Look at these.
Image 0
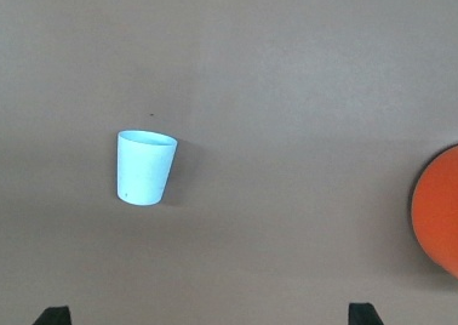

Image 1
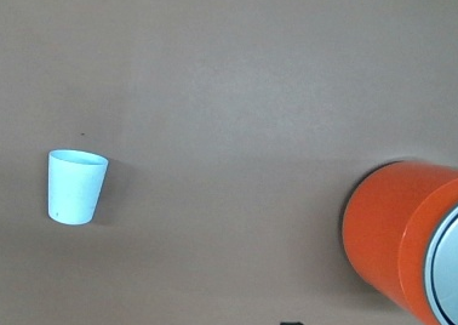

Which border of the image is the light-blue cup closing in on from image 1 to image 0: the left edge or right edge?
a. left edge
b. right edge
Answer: b.
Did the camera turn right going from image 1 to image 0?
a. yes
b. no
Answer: b.
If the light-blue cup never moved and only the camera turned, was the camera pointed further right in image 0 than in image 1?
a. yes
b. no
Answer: b.
